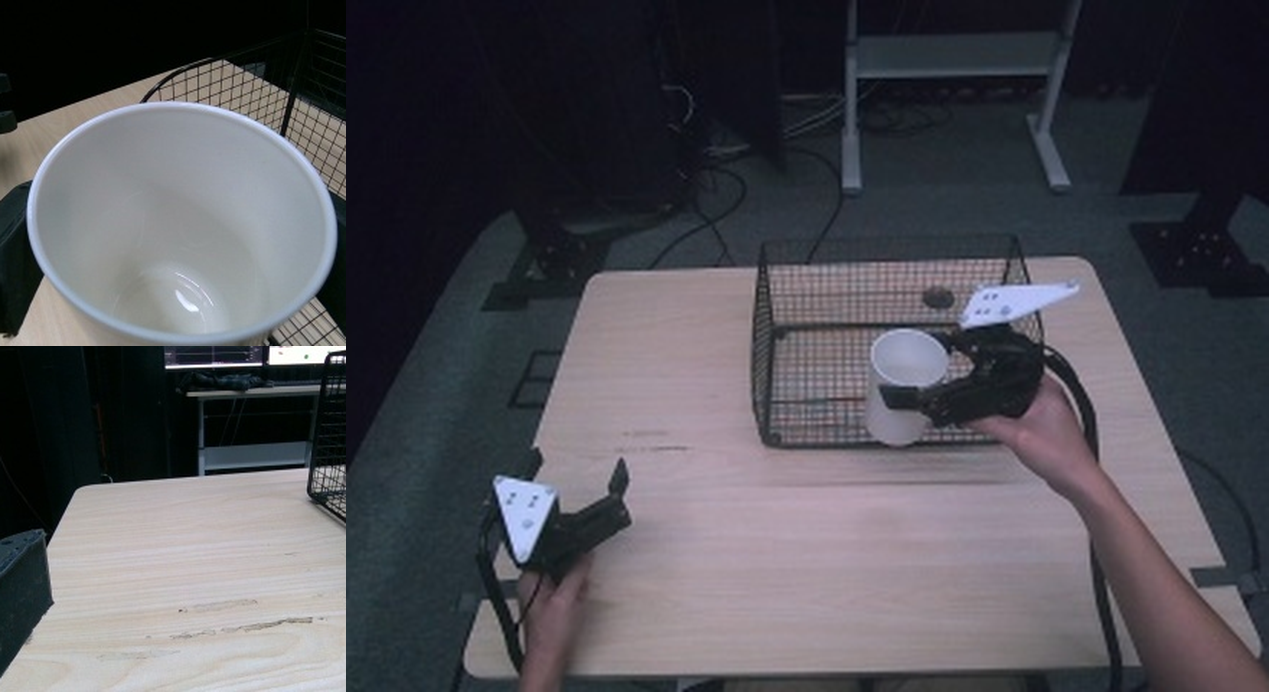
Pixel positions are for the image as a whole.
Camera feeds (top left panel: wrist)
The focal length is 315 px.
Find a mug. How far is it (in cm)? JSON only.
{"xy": [185, 217], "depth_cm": 10.8}
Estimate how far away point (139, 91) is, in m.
0.572
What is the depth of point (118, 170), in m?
0.093
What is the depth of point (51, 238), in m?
0.072
